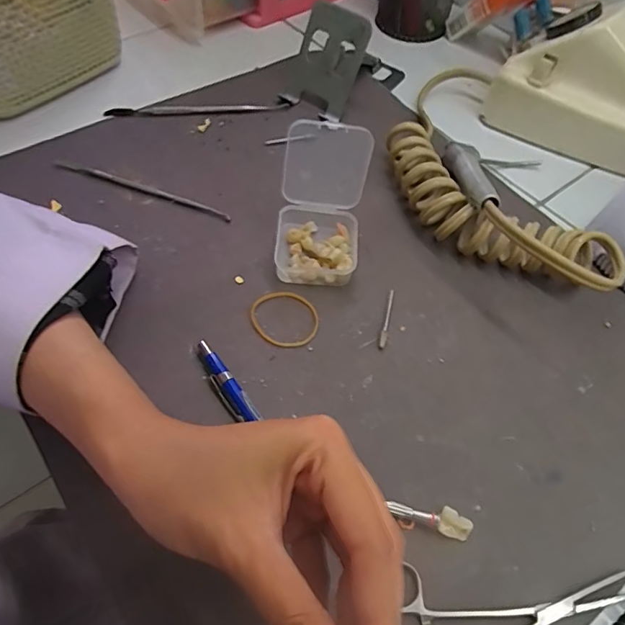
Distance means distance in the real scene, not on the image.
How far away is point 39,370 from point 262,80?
0.372 meters

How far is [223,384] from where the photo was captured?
0.258 m

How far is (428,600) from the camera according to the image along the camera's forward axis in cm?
20.2

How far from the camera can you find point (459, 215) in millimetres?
320

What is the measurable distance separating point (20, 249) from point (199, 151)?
19.4 centimetres

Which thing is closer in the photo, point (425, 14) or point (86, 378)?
point (86, 378)

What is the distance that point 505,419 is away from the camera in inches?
10.42

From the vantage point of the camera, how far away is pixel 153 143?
39.7 cm

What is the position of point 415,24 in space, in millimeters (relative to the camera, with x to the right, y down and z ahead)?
(110, -300, 520)

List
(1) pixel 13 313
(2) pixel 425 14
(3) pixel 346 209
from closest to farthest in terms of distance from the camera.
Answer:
(1) pixel 13 313, (3) pixel 346 209, (2) pixel 425 14

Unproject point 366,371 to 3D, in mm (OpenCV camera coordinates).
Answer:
(35, 39, 280)

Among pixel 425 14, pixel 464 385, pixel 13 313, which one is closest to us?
pixel 13 313

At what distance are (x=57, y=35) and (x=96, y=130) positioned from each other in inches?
2.98

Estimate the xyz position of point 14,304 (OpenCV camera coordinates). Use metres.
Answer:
(-0.135, -0.002, 0.204)

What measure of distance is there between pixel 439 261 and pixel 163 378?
0.695ft

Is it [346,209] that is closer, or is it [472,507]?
[472,507]

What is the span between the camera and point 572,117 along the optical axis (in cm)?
39.5

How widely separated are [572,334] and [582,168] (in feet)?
0.612

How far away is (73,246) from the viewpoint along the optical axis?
24.7cm

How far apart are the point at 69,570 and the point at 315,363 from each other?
0.302m

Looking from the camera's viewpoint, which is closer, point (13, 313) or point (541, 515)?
point (13, 313)

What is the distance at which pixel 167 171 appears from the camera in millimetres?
374

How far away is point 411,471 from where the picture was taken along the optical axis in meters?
0.245
